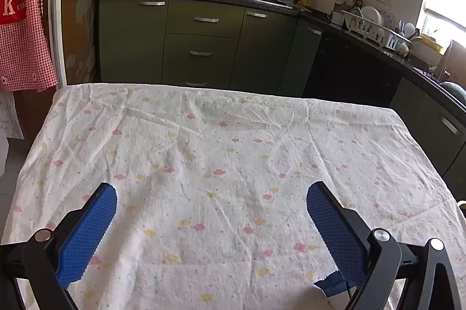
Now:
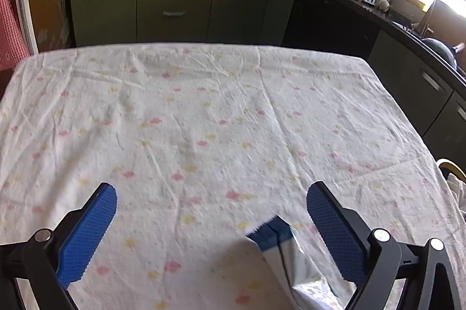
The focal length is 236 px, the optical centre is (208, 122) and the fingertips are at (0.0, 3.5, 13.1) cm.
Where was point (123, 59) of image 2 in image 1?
[179, 103]
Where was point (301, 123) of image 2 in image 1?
[348, 176]
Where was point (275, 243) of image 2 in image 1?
[344, 288]
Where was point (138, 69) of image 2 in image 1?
[196, 116]
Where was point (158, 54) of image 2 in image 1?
[215, 101]
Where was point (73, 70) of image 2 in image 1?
[126, 108]
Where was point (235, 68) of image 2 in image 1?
[287, 120]
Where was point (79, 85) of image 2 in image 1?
[133, 126]
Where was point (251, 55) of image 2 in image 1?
[301, 108]
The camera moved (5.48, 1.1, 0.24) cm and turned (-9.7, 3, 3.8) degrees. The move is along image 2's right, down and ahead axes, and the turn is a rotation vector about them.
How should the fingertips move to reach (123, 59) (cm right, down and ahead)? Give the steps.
Same point in image 1: (179, 103)
Lens distortion: too large to triangulate
Depth ≈ 28.0 cm
Right of the camera ≈ -10.9 cm
Down from the camera ≈ -8.0 cm
From the fingertips = (right, down, depth) - fingertips = (-10.9, -8.0, 28.0) - (0.0, 3.5, 13.1) = (-10.9, -11.5, 14.9) cm
Between the fingers? no
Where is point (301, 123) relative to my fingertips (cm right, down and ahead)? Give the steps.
Same point in image 1: (348, 176)
Lens distortion: too large to triangulate
Depth ≈ 26.6 cm
Right of the camera ≈ 11.1 cm
Down from the camera ≈ 0.2 cm
From the fingertips = (right, down, depth) - fingertips = (11.1, 0.2, 26.6) - (0.0, 3.5, 13.1) = (11.1, -3.3, 13.5) cm
Between the fingers? no
